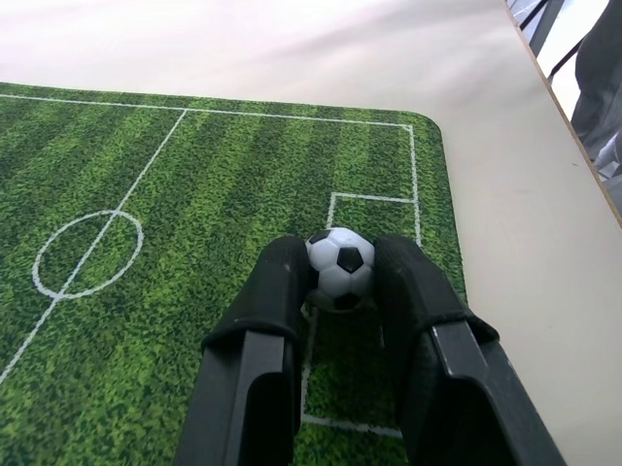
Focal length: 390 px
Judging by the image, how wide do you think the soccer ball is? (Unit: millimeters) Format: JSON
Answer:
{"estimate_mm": 15}
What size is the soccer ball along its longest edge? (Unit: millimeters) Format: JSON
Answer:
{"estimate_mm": 21}
